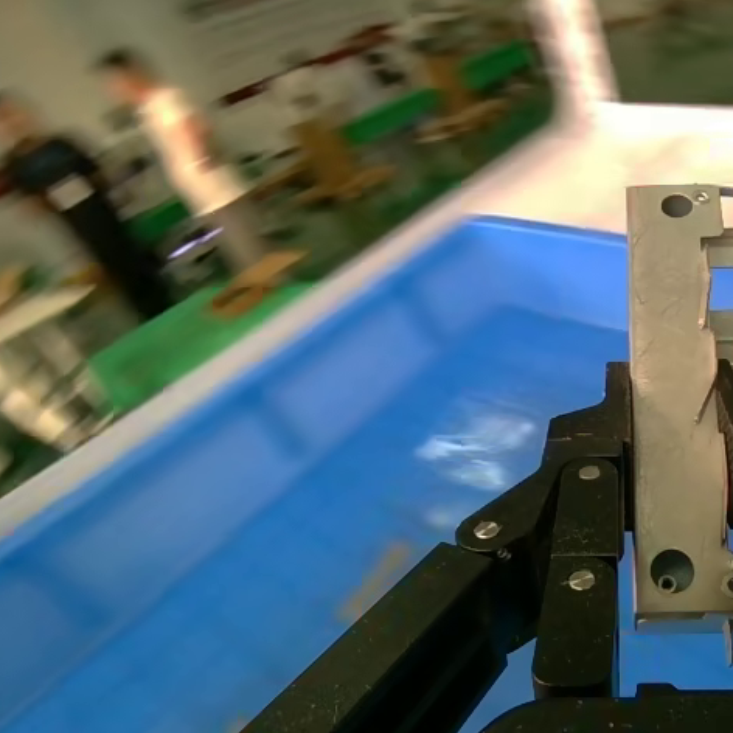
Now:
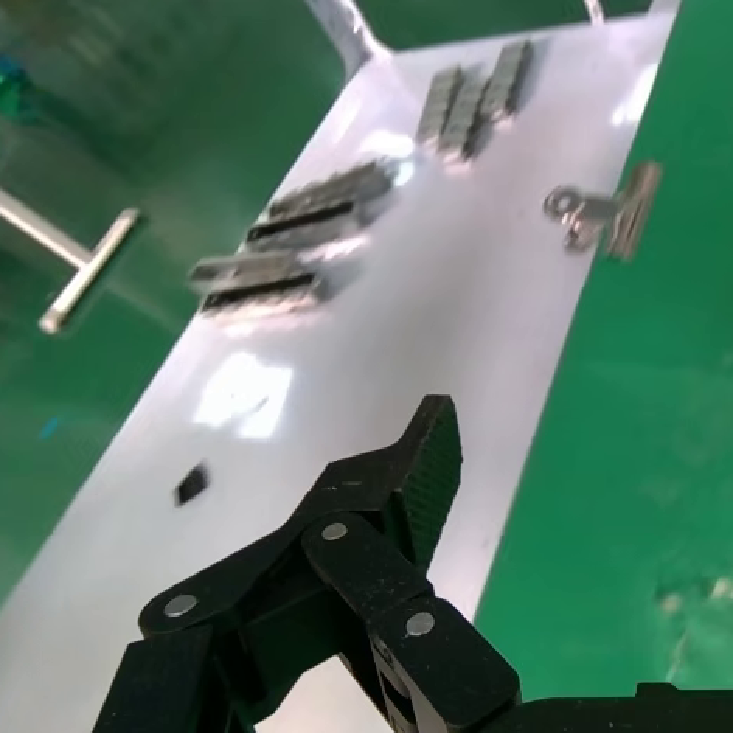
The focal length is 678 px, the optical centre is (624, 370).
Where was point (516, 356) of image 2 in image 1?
out of view
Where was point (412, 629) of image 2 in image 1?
on the gripper
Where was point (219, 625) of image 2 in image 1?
on the gripper
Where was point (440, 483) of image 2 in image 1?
on the gripper
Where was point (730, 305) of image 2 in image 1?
out of view
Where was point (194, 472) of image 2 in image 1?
out of view
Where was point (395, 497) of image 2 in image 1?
on the gripper
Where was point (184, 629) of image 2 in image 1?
on the gripper
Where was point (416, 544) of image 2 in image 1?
on the gripper
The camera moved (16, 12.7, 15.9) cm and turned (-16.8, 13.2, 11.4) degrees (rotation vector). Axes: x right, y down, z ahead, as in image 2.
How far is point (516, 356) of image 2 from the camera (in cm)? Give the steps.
In image 1: out of view, so can't triangulate
Depth by eye ~ 49.9 cm
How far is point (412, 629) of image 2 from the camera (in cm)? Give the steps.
In image 1: it moves with the camera, so can't triangulate
Depth by eye ~ 8.5 cm
